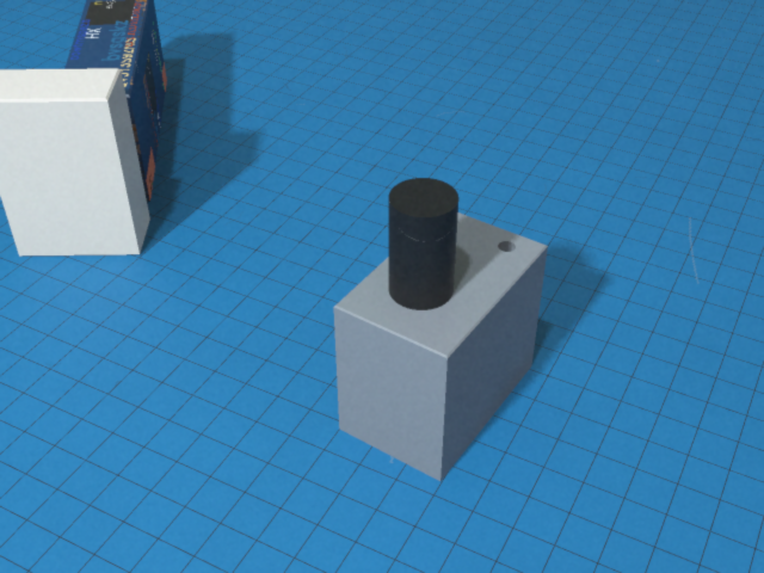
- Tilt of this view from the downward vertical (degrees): 50
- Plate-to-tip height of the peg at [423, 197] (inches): 1.3
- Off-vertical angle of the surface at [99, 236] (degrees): 0
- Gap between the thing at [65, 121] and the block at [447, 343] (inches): 4.7
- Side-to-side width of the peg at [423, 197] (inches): 0.7
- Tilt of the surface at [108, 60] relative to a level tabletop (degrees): 0
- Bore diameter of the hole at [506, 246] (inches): 0.2
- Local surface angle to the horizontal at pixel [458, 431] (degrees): 90
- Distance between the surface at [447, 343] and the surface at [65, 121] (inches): 6.6
